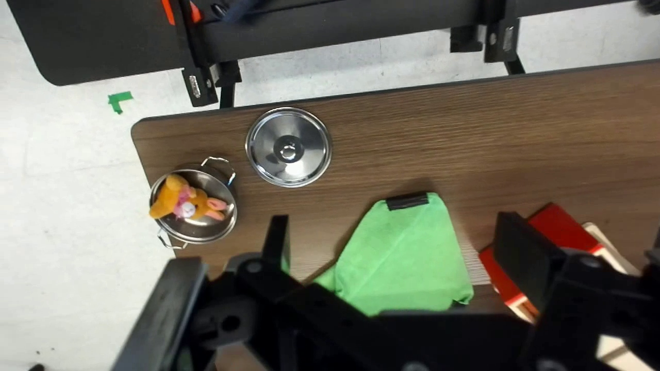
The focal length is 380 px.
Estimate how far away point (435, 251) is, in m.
0.48
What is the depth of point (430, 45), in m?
1.03
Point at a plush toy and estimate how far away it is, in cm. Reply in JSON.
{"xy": [184, 201], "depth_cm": 40.7}
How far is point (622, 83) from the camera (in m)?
0.39
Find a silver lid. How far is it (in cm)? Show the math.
Pixel: (287, 142)
Edges: (259, 117), (319, 177)
Apparent size = sqrt((319 - 259)**2 + (177 - 117)**2) = 85 px
Physical size ~ 9.3 cm
Depth = focal length * physical size / apparent size = 380 * 9.3 / 85 = 41.6 cm
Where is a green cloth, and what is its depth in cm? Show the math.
Pixel: (397, 271)
Edges: (330, 268), (459, 247)
Apparent size = sqrt((459 - 330)**2 + (268 - 247)**2) = 131 px
Physical size ~ 16.7 cm
Depth = focal length * physical size / apparent size = 380 * 16.7 / 131 = 48.4 cm
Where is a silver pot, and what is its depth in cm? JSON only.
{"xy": [202, 231], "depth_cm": 45.6}
